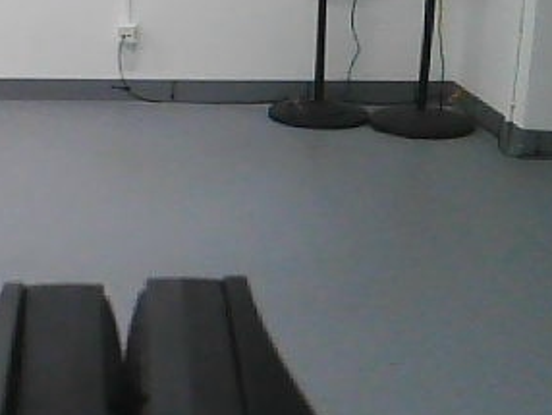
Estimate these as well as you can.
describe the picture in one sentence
Dark gripper fingers in front of a mostly empty grey floor, with two black poles on round bases and a wall outlet with a cable along the white wall at the back.
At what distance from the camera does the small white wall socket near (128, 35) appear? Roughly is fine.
It's roughly 3.8 meters from the lens.
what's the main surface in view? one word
Floor
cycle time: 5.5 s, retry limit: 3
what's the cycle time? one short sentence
The cycle time is 5.5 s.
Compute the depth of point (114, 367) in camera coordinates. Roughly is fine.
The camera is 0.1 meters from point (114, 367).
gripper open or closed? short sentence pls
The gripper looks nearly closed, with just a narrow gap between the fingers.
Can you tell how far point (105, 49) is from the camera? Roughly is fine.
Roughly 3.9 meters from the viewpoint.
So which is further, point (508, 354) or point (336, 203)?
Point (336, 203) is the farther one.
